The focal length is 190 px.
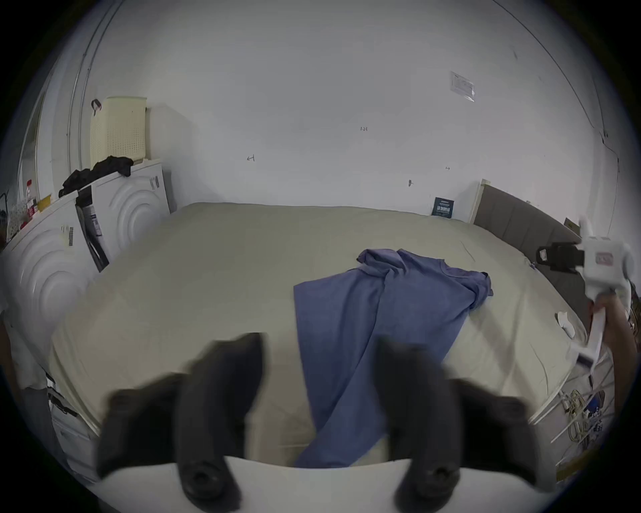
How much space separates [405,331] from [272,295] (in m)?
0.302

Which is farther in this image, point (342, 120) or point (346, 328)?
point (342, 120)

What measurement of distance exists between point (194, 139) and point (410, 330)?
4.663 ft

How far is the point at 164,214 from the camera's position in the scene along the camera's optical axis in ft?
3.024

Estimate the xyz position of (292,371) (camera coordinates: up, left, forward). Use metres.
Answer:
(-0.187, 0.047, 0.273)

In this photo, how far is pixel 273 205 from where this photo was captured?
3.305ft

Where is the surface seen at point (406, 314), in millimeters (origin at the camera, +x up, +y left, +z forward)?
(-127, -191, 384)

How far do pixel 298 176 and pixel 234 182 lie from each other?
15.96 inches

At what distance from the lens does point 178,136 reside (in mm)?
828

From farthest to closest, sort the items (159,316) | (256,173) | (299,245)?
(256,173) > (299,245) > (159,316)

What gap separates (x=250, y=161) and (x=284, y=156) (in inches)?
8.26

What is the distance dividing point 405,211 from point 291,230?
823mm

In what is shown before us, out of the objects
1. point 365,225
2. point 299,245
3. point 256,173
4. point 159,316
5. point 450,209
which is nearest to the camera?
point 159,316

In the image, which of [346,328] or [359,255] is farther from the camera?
[359,255]

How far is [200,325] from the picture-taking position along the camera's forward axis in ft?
1.062

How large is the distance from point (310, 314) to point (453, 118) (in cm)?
140.1

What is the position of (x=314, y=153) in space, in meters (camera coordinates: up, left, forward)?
(0.588, 0.035, 0.964)

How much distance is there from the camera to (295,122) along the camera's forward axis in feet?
2.840

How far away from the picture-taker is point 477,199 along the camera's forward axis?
3.378 feet

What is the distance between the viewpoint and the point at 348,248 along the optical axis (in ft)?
2.079

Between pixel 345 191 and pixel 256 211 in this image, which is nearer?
pixel 256 211

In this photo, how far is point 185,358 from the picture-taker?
256 mm

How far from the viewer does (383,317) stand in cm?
37.7
